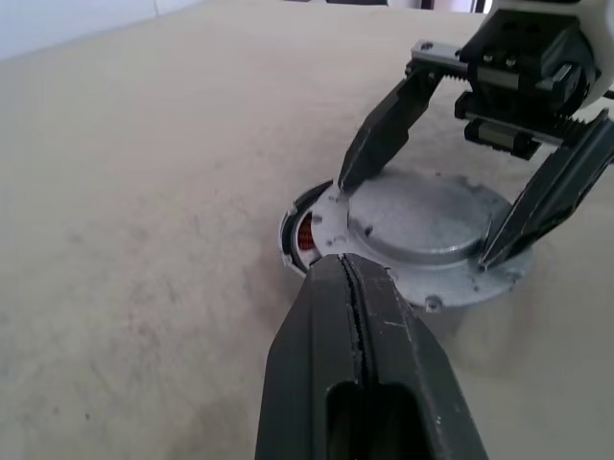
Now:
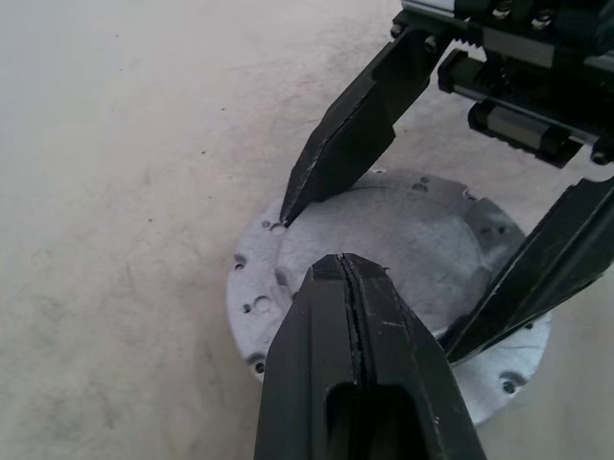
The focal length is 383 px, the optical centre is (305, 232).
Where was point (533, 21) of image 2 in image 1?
[507, 61]
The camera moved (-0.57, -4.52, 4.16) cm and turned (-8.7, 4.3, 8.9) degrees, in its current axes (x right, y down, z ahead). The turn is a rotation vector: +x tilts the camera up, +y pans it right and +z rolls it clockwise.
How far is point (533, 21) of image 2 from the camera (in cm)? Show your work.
In image 1: (507, 61)
Lens distortion: small
With the camera's turn undone = (507, 61) rotated by (8.7, -4.3, -8.9) degrees = (453, -36)
Parallax in x = 453 - 533 = -80 px
Pixels from centre = 453 - 305 = 148 px
Depth = (focal length * move right - pixels from centre * move ahead) / parallax = (383 * (-0.57) - 148 * 4.16) / (-80) = (-218.31 - 615.68) / (-80) = -833.99 / (-80) = 10.4 cm
